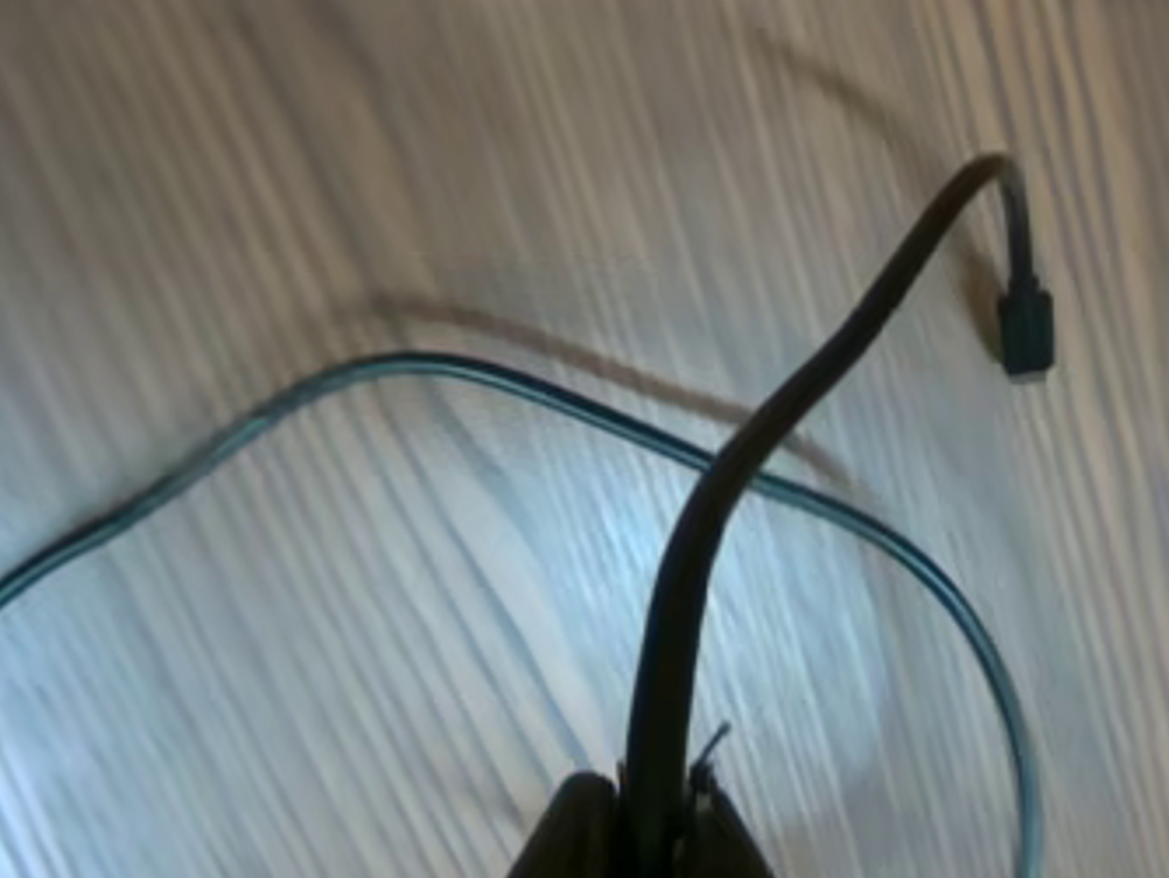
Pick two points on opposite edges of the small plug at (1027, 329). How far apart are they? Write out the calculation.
Physical size ≈ 2.5 cm
Opposite edges: (1027, 274), (1027, 379)
Size in pixels = 379 − 274 = 105 px
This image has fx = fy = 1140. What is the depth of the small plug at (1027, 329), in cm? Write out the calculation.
Depth = focal length × physical size ÷ size in pixels = 1140 × 2.5 ÷ 105 = 27.1 cm
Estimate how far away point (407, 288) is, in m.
0.246
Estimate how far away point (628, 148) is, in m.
0.249
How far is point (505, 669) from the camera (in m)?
0.264
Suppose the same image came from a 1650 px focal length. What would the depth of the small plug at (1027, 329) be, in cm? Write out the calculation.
Depth = focal length × physical size ÷ size in pixels = 1650 × 2.5 ÷ 105 = 39.3 cm
